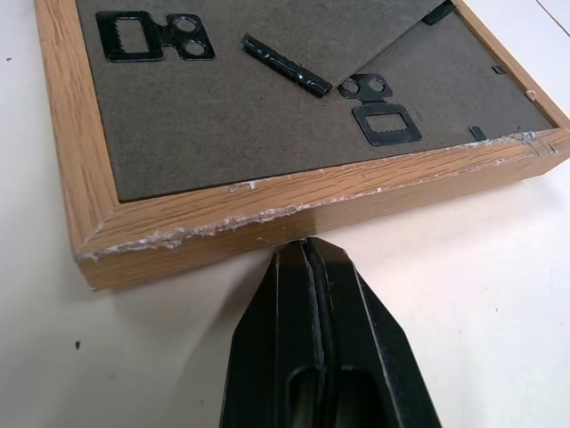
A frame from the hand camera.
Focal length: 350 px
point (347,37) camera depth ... 126 millimetres
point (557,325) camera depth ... 119 millimetres
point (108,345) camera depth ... 83 millimetres
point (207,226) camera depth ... 74 millimetres
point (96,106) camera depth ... 82 millimetres
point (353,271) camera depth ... 72 millimetres
